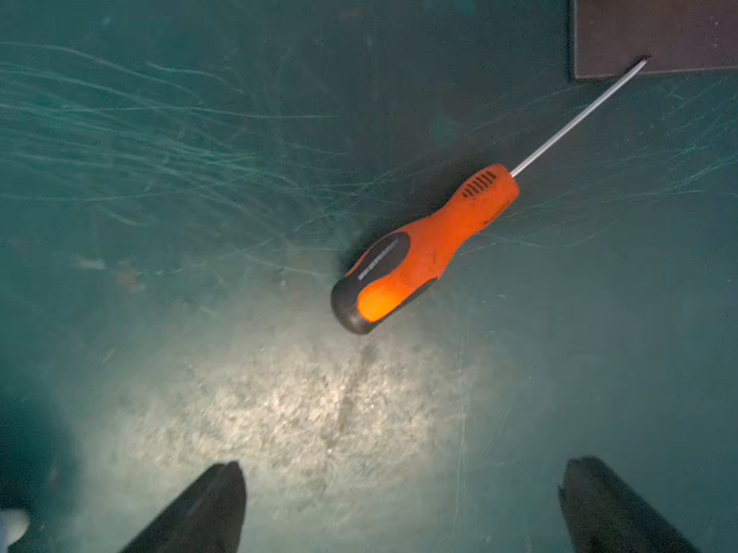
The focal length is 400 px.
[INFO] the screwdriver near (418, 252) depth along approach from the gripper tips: 3.1 inches
